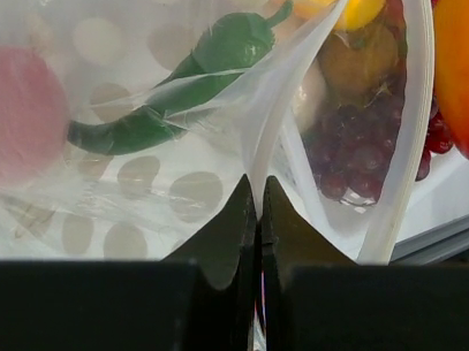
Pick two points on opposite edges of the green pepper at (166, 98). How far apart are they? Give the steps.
Physical span ≈ 15.6 cm
Endpoints: (91, 151), (288, 15)
Apparent span = √((288 - 91)² + (151 - 15)²) = 239 px
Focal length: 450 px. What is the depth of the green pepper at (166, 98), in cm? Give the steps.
Distance = focal length · physical span / apparent span = 450 · 15.6 / 239 = 29.4 cm
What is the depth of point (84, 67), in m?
0.30
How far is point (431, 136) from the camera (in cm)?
33.2
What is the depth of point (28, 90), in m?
0.28
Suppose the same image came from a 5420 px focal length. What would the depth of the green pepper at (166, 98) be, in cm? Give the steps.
Distance = focal length · physical span / apparent span = 5420 · 15.6 / 239 = 353.8 cm
